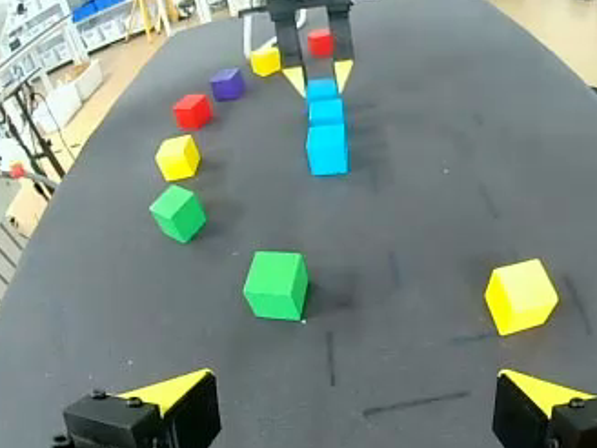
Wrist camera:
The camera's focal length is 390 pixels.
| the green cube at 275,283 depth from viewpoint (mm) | 220 |
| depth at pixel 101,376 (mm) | 234 |
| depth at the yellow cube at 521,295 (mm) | 179 |
